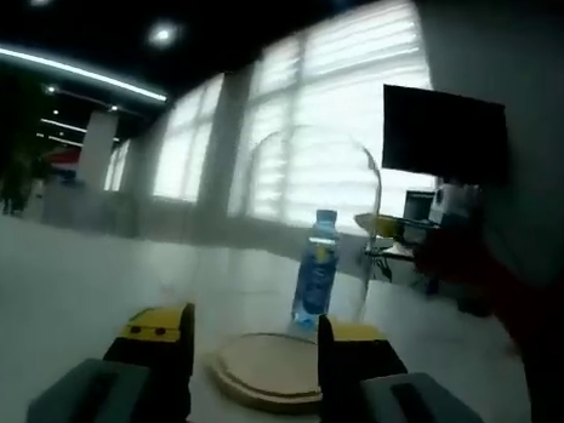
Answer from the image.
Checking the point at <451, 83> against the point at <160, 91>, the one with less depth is the point at <451, 83>.
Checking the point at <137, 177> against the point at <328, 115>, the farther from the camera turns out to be the point at <137, 177>.
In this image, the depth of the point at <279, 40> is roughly 2.41 m.
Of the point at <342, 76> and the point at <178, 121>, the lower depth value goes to the point at <342, 76>.
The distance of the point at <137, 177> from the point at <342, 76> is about 4.61 m.
